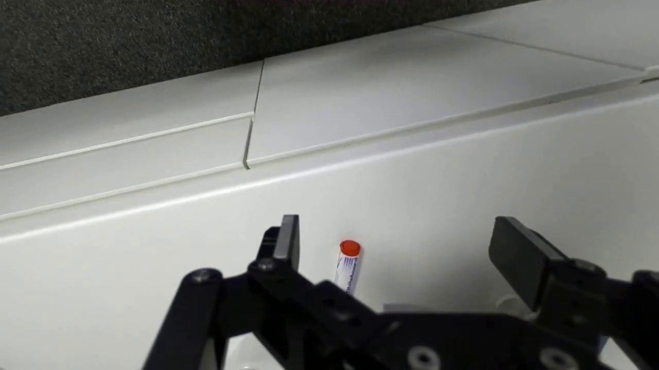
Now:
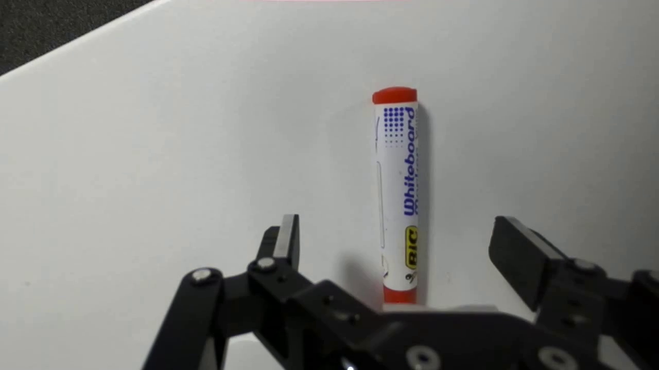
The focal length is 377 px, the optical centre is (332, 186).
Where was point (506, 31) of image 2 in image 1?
[407, 221]
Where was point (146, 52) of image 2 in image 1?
[223, 210]
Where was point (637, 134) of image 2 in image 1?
[453, 264]
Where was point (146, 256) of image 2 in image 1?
hidden
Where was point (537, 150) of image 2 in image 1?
[411, 267]
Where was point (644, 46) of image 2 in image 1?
[463, 233]
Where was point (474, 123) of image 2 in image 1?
[385, 255]
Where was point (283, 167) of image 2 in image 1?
hidden
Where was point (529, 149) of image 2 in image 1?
[407, 266]
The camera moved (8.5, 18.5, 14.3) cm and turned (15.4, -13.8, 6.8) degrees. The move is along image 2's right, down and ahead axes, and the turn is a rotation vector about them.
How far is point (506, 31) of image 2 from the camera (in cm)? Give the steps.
Match in image 1: (407, 221)
Lens distortion: small
With the camera's turn undone = (407, 221) rotated by (-15.4, 13.8, -6.8) degrees = (528, 320)
Parallax in y = 320 - 31 = 289 px
Pixels from centre = 320 - 186 = 134 px
Depth = (focal length * move down - pixels from centre * move ahead) / parallax = (377 * 18.5 - 134 * 14.3) / 289 = (6974.5 - 1916.2) / 289 = 5058.3 / 289 = 17.5 cm
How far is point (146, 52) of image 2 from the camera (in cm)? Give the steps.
Match in image 1: (223, 210)
Lens distortion: small
With the camera's turn undone = (223, 210) rotated by (-15.4, 13.8, -6.8) degrees = (323, 321)
Parallax in y = 321 - 52 = 269 px
Pixels from centre = 321 - 186 = 135 px
Depth = (focal length * move down - pixels from centre * move ahead) / parallax = (377 * 18.5 - 135 * 14.3) / 269 = (6974.5 - 1930.5) / 269 = 5044 / 269 = 18.8 cm
